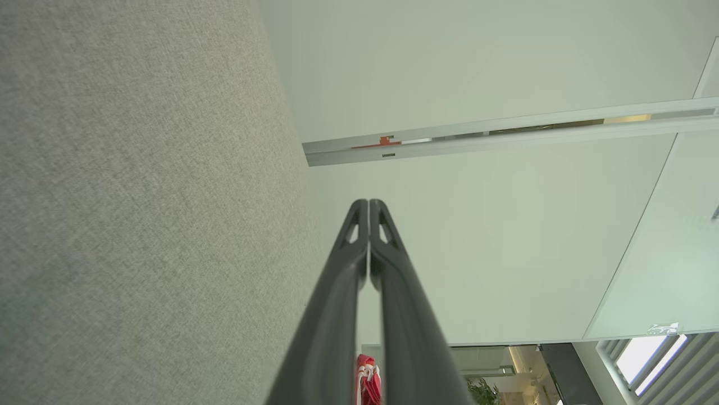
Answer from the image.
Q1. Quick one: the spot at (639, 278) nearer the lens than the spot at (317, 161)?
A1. No.

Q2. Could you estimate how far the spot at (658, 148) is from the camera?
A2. About 60.5 cm.

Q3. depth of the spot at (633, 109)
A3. About 55.8 cm.

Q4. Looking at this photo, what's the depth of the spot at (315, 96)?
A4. About 63.6 cm.

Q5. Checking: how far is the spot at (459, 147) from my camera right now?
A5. About 66.1 cm.

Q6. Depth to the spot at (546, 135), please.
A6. About 61.3 cm.

